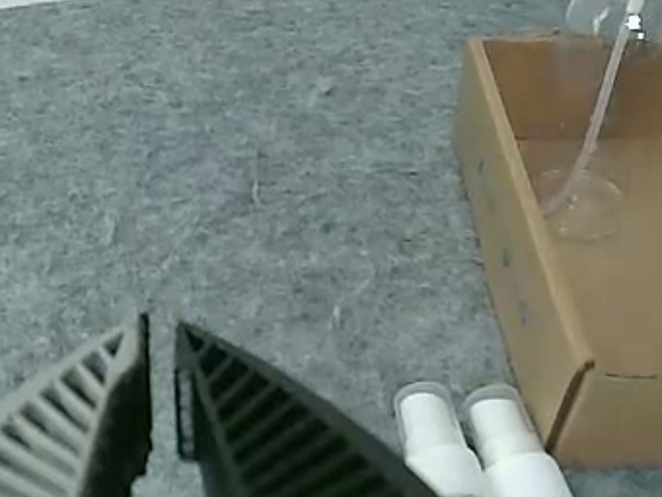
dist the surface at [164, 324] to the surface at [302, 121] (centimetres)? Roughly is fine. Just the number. 12
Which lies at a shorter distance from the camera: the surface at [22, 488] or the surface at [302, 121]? surface at [22, 488]
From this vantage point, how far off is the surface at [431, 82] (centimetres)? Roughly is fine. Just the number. 43
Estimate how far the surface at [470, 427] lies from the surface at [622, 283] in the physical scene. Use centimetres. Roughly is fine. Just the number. 10
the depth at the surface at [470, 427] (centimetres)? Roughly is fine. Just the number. 29
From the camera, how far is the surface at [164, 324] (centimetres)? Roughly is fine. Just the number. 33
